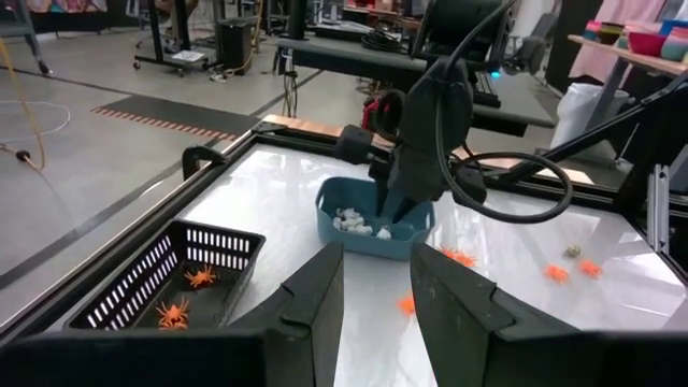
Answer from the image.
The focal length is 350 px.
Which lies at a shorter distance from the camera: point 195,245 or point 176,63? point 195,245
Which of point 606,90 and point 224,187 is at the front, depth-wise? point 224,187
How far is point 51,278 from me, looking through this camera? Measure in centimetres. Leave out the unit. 140.0
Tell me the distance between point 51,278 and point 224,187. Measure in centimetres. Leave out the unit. 135.9
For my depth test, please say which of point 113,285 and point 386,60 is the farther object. point 386,60
